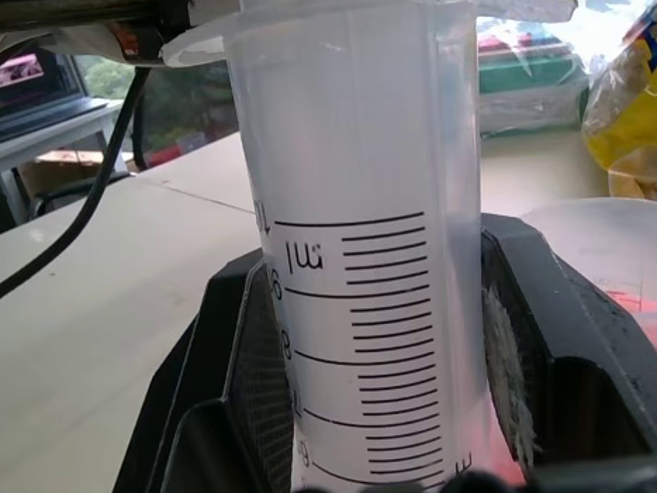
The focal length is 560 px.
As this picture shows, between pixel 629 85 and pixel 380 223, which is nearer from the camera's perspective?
pixel 380 223

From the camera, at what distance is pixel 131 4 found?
0.112 meters

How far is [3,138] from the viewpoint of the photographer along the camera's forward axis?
1.018m

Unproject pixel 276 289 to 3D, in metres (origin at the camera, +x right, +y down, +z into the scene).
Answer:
(-0.008, 0.007, 0.087)

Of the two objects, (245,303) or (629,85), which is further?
(629,85)

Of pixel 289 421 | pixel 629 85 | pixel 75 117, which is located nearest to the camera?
pixel 289 421

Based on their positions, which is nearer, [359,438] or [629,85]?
[359,438]

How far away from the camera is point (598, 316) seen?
67 millimetres

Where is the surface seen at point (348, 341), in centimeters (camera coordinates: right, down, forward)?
(0.3, 1.4, 8.3)

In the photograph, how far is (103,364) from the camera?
0.311m

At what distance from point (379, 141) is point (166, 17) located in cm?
7.4

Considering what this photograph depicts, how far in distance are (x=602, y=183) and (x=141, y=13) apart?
365 millimetres

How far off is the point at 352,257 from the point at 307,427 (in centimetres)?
3.3

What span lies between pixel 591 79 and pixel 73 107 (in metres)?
0.994

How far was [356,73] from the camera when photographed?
7.1 cm

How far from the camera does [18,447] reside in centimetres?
25.9

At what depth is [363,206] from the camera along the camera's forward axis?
7.5cm

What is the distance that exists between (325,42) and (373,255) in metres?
0.029

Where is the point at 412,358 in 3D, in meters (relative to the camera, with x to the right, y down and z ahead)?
(0.012, 0.016, 0.082)

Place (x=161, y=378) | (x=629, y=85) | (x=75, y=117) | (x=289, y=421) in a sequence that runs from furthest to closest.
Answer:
(x=75, y=117)
(x=629, y=85)
(x=289, y=421)
(x=161, y=378)

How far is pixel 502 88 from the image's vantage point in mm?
472

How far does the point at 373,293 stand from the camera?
3.10 inches

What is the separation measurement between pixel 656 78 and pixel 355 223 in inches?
13.22
